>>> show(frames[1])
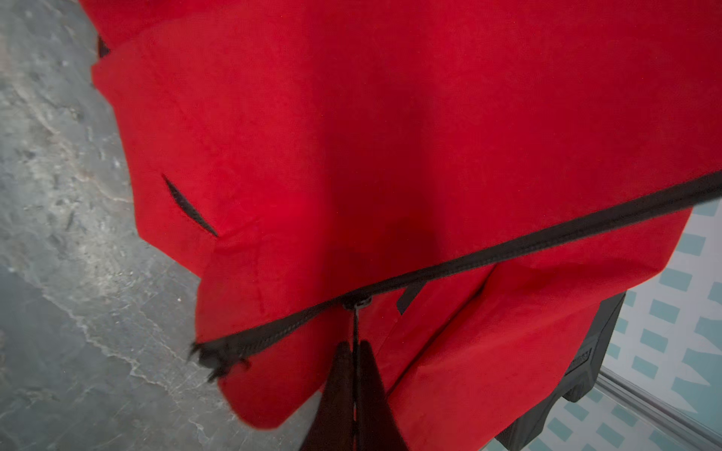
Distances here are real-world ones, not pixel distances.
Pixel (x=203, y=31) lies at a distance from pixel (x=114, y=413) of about 0.199 m.
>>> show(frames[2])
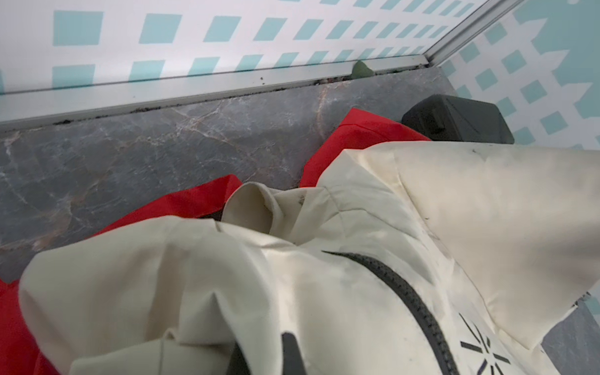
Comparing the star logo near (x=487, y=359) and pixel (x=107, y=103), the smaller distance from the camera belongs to the star logo near (x=487, y=359).
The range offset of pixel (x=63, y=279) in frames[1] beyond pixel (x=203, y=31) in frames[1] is 0.025 m.
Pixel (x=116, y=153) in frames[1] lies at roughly 0.120 m from the camera.
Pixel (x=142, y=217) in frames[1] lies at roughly 0.115 m from the camera.
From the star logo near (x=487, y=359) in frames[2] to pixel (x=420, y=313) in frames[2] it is 0.105 m.
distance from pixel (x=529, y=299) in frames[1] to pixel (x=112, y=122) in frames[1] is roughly 0.308 m
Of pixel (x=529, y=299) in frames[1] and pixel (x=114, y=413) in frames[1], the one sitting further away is pixel (x=529, y=299) in frames[1].
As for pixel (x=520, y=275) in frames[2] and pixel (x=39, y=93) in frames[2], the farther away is pixel (x=520, y=275) in frames[2].
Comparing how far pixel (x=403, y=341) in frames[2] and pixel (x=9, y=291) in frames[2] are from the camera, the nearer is pixel (x=403, y=341) in frames[2].
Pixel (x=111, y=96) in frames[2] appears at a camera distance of 0.260 m.
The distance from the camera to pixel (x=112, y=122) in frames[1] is 0.117 m.
